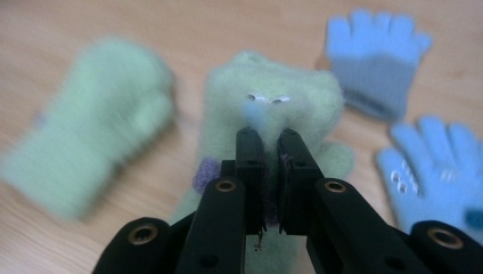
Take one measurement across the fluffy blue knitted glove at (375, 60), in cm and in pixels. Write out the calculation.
True size ≈ 7.2 cm
Edge pixels: (326, 42), (413, 74)
Size in the image = √((413 - 326)² + (74 - 42)²) = 93 px
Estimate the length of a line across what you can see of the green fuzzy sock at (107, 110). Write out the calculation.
True size ≈ 10.5 cm
Edge pixels: (37, 203), (152, 52)
Size in the image = √((152 - 37)² + (203 - 52)²) = 190 px
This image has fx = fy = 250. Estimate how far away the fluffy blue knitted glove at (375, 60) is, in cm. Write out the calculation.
Depth = focal length × true size / size in the image = 250 × 7.2 / 93 = 19.4 cm
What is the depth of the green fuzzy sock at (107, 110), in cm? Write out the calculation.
Depth = focal length × true size / size in the image = 250 × 10.5 / 190 = 13.8 cm
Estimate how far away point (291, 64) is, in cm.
20.3
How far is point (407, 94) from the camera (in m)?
0.18
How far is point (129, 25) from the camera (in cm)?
21.4
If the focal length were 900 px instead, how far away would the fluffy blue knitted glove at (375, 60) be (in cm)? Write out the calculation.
Depth = focal length × true size / size in the image = 900 × 7.2 / 93 = 69.7 cm
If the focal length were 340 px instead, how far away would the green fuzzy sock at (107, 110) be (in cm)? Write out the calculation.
Depth = focal length × true size / size in the image = 340 × 10.5 / 190 = 18.8 cm
